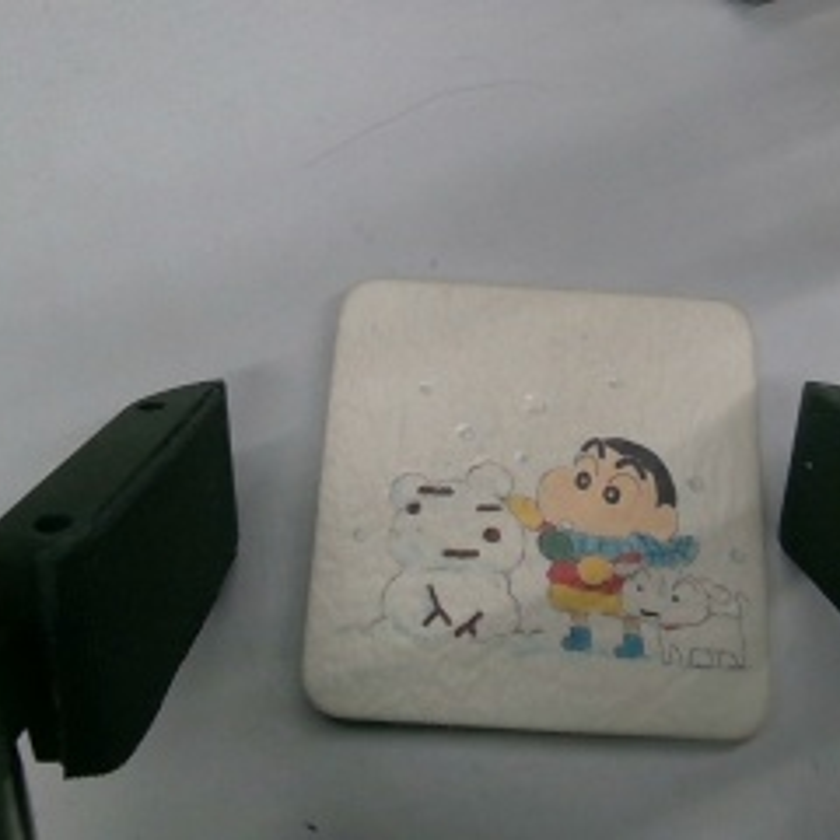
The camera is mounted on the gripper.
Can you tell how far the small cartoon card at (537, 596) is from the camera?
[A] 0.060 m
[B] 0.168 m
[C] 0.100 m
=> C
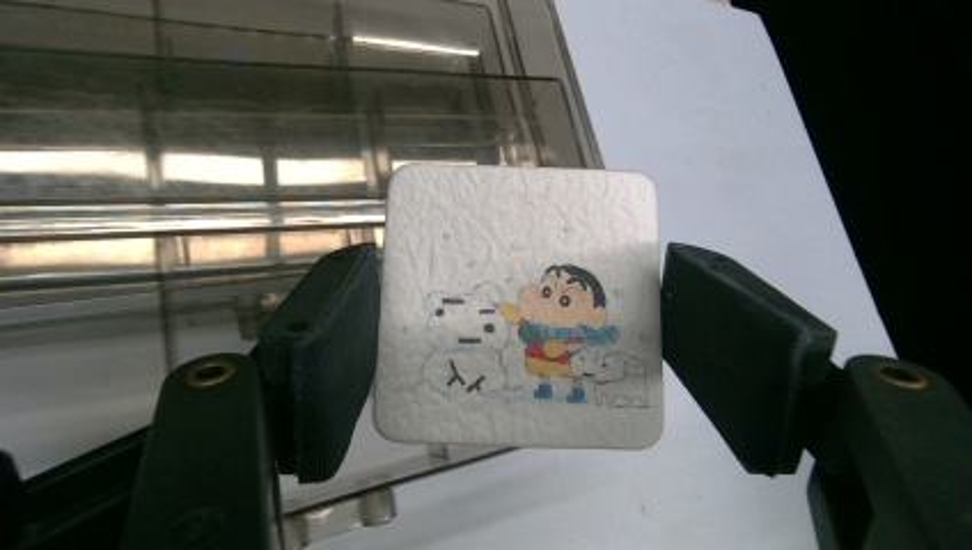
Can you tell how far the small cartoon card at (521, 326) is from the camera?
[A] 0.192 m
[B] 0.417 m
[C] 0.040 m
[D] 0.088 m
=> D
